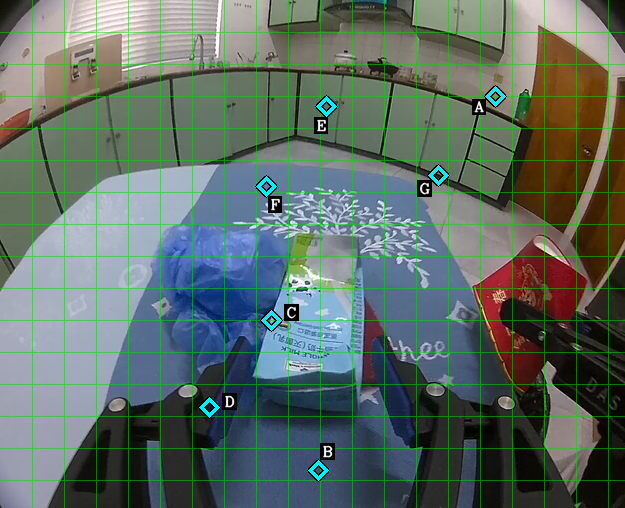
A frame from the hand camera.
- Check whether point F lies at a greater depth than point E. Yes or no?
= No.
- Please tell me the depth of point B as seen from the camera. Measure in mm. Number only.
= 94
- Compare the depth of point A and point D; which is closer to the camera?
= point D
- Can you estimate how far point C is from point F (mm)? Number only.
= 237
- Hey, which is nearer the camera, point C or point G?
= point C
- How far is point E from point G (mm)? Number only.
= 1164
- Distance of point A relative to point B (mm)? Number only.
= 2720
